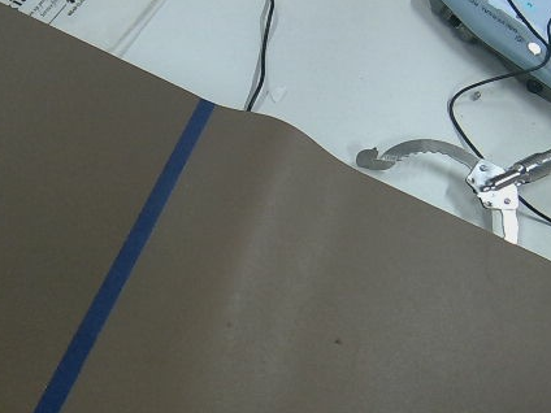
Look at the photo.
Q: Measure the spot at <213, 320> to the spot at <343, 231>, straight line.
A. 2.4 cm
B. 10.0 cm
C. 4.9 cm
A: B
Q: Estimate the camera's range to the spot at <77, 212>.
A. 8.0 cm
B. 31.1 cm
C. 19.8 cm
D. 12.6 cm
A: B
Q: Check which of the spot at <213, 320> and the spot at <343, 231> is farther from the camera.
A. the spot at <213, 320>
B. the spot at <343, 231>
A: B
Q: distance from camera to the spot at <536, 256>?
A. 267.9 cm
B. 74.9 cm
C. 141.7 cm
D. 39.6 cm
A: D
Q: quick check: the spot at <70, 98> or the spot at <384, 165> closer to cam?
A. the spot at <384, 165>
B. the spot at <70, 98>
A: B
Q: What distance separates the spot at <24, 66> from the camera?
A. 34.8 cm
B. 18.4 cm
A: A
